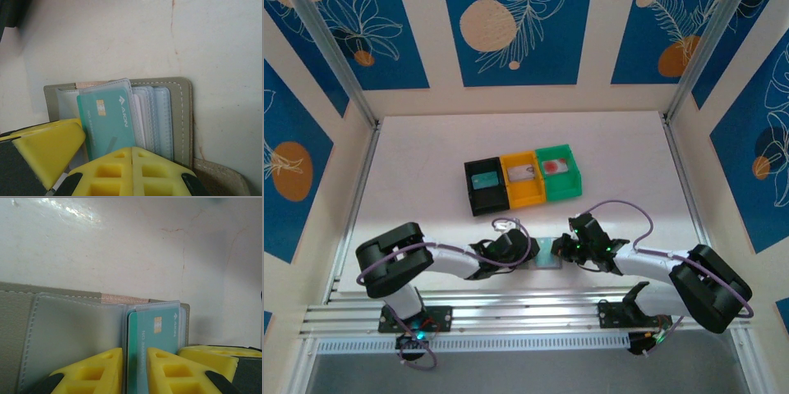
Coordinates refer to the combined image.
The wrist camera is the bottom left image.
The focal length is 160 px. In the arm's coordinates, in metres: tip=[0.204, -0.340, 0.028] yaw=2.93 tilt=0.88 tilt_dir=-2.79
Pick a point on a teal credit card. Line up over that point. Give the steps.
Teal credit card: pixel (157, 337)
Going straight down, the gripper lands at: (132, 354)
Offset right in the image ≈ 0.026 m
Offset up in the image ≈ 0.004 m
Image right, in the arm's axes = (cos(yaw), sin(yaw)) = (cos(2.93), sin(2.93)) = (-0.978, 0.210)
Image up, in the arm's axes = (-sin(yaw), cos(yaw)) = (-0.210, -0.978)
Move = offset right × image right + offset up × image up = 0.026 × (-0.978, 0.210) + 0.004 × (-0.210, -0.978) = (-0.026, 0.002) m
Goal = tip + move = (0.204, -0.340) + (-0.026, 0.002) = (0.178, -0.338) m
Length of the move = √((-0.026)² + 0.002²) = 0.026 m
Lined up already (within 0.02 m)? 0.026 ≥ 0.02, so no
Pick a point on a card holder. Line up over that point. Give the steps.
Card holder: pixel (69, 332)
Going straight down, the gripper lands at: (132, 354)
Offset right in the image ≈ -0.032 m
Offset up in the image ≈ 0.018 m
Image right, in the arm's axes = (cos(yaw), sin(yaw)) = (cos(2.93), sin(2.93)) = (-0.978, 0.210)
Image up, in the arm's axes = (-sin(yaw), cos(yaw)) = (-0.210, -0.978)
Move = offset right × image right + offset up × image up = -0.032 × (-0.978, 0.210) + 0.018 × (-0.210, -0.978) = (0.028, -0.024) m
Goal = tip + move = (0.204, -0.340) + (0.028, -0.024) = (0.232, -0.364) m
Length of the move = √(0.028² + (-0.024)²) = 0.037 m
Lined up already (within 0.02 m)? 0.037 ≥ 0.02, so no
